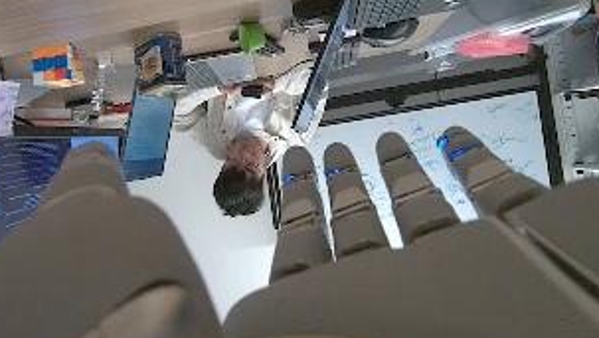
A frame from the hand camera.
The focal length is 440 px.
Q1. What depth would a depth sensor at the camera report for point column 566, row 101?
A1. It's about 200 centimetres away.

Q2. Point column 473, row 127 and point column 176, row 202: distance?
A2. The distance is about 151 centimetres.

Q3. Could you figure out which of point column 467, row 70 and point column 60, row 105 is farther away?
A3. Probably point column 467, row 70.

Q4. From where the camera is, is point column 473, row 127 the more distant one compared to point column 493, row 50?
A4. yep

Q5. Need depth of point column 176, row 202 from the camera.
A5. Its depth is about 235 centimetres.

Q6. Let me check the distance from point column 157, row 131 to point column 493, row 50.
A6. About 124 centimetres apart.

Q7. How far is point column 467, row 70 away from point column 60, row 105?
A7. Just about 164 centimetres.

